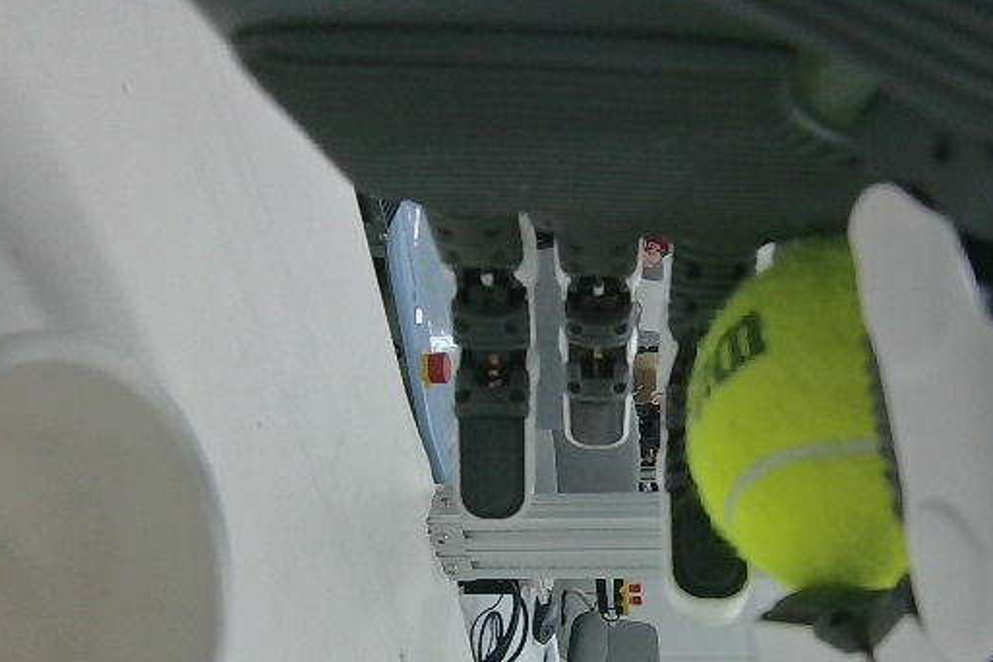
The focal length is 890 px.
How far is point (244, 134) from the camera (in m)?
0.388
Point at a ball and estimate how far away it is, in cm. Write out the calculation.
Pixel: (786, 455)
Edge pixels: (757, 275), (812, 588)
Span in pixels = sqrt((812 - 757)**2 + (588 - 275)**2) = 318 px
Physical span ~ 4.1 cm
Distance = focal length * physical span / span in pixels = 890 * 4.1 / 318 = 11.5 cm
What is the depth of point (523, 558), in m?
0.646
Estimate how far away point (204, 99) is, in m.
0.356
